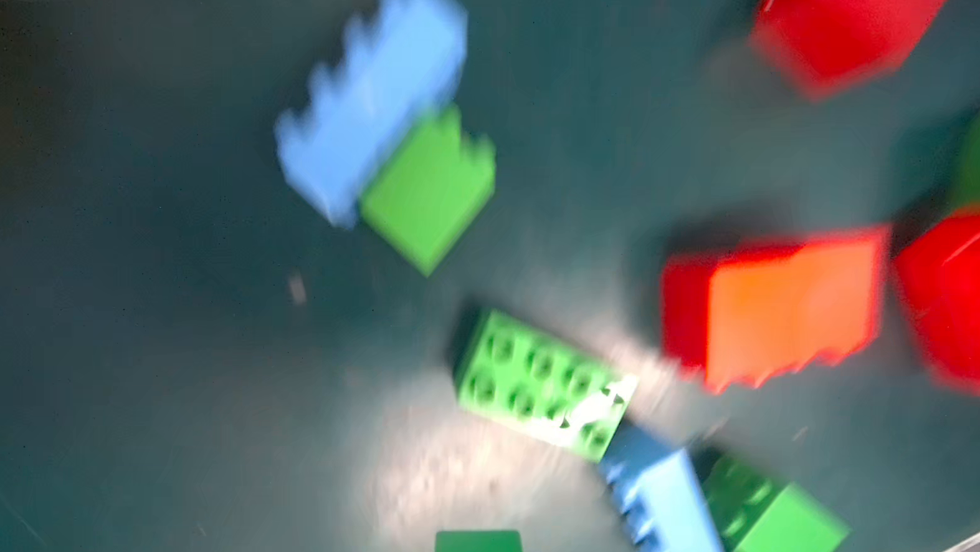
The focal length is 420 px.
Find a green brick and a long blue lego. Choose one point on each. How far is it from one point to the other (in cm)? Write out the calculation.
Green brick: pixel (528, 380), depth ≈ 15.8 cm
Long blue lego: pixel (648, 474), depth ≈ 15.9 cm
Offset in the image plane ≈ 5.7 cm
Depth offset = 15.9 - 15.8 = 0.1 cm
Distance = √(offset in the image plane² + depth offset²) = √(5.7² + 0.1²) = 5.7 cm
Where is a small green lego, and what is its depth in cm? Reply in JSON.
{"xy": [780, 533], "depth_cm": 17.0}
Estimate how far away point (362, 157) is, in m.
0.129
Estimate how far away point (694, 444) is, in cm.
19.2
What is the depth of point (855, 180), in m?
0.174
